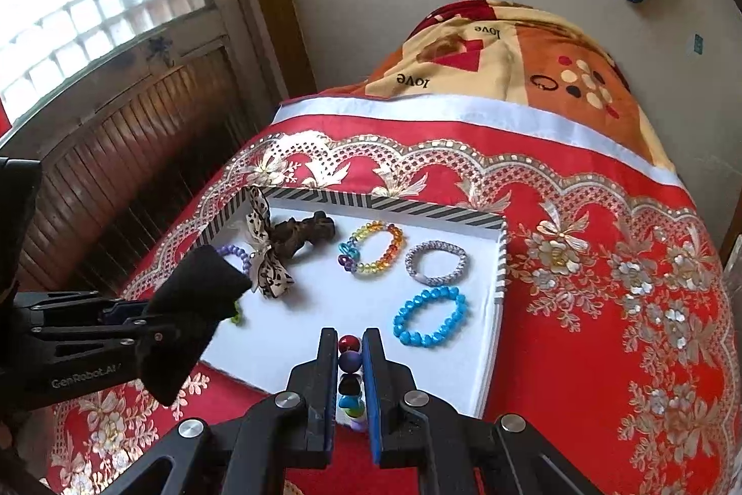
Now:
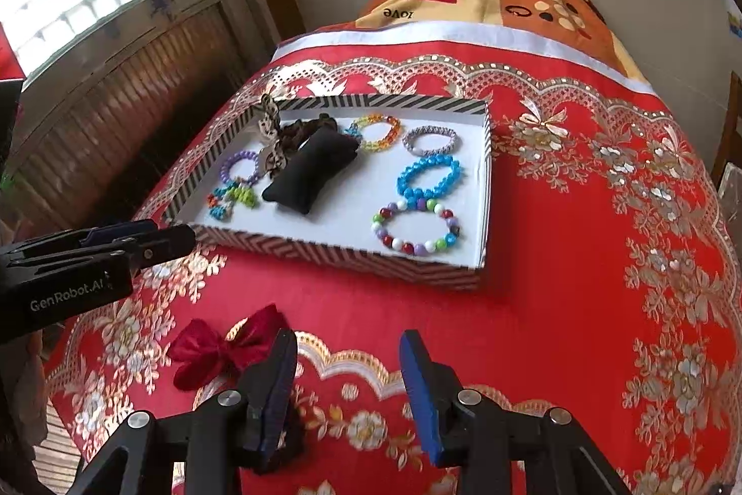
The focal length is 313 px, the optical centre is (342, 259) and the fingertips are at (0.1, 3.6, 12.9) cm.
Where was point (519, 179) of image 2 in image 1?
[528, 316]
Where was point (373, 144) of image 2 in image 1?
[371, 266]
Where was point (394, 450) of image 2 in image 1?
out of view
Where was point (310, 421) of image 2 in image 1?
out of view
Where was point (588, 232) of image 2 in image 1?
[592, 380]
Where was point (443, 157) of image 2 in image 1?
[448, 289]
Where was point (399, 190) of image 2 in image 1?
[395, 332]
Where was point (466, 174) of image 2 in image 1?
[471, 311]
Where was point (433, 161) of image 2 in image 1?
[436, 295]
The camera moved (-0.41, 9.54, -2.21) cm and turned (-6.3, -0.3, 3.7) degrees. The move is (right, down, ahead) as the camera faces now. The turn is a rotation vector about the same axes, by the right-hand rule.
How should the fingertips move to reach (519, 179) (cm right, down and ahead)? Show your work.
Same point in image 1: (528, 316)
Lens distortion: too large to triangulate
Depth by eye ≈ 27.3 cm
Right of the camera ≈ 17.8 cm
Down from the camera ≈ -8.1 cm
From the fingertips = (right, down, depth) - fingertips = (17.8, -8.1, 27.3) - (0.1, 3.6, 12.9) = (17.7, -11.7, 14.4) cm
Between the fingers? no
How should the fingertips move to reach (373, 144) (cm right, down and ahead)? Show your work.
Same point in image 1: (371, 266)
Lens distortion: small
Corrected for the turn = (371, 266) rotated by (6.3, 0.3, -3.7) degrees = (372, 230)
Parallax in y = 230 - 144 = 86 px
Pixels from centre = 230 - 259 = -29 px
Depth = (focal length * move down - pixels from centre * move ahead) / parallax = (313 * 9.54 - (-29) * (-2.21)) / 86 = (2986.02 - 64.09) / 86 = 2921.93 / 86 = 34.0 cm
Right of the camera ≈ 3.5 cm
Down from the camera ≈ -13.2 cm
From the fingertips = (right, down, depth) - fingertips = (3.5, -13.2, 34.0) - (0.1, 3.6, 12.9) = (3.4, -16.8, 21.1) cm
Between the fingers? no
